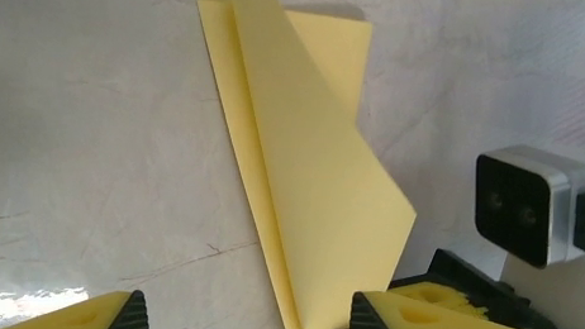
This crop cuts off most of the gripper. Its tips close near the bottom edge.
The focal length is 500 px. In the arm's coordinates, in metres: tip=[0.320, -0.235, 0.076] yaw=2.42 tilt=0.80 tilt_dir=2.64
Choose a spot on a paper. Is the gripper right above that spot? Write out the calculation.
Paper: pixel (333, 219)
Going straight down, the gripper lands at: (93, 218)
Error right in the picture: about 0.071 m
Error up in the picture: about -0.017 m
Picture right, in the arm's axes = (cos(yaw), sin(yaw)) = (cos(2.42), sin(2.42)) = (-0.751, 0.661)
Picture up, in the arm's axes = (-sin(yaw), cos(yaw)) = (-0.661, -0.751)
Move = error right * picture right + error up * picture up = 0.071 * (-0.751, 0.661) + (-0.017) * (-0.661, -0.751) = (-0.042, 0.060) m
New position = tip + move = (0.320, -0.235) + (-0.042, 0.060) = (0.278, -0.175) m
Length of the move = sqrt((-0.042)^2 + 0.060^2) = 0.073 m
Lined up (within 0.02 m)? 0.073 >= 0.02, so no
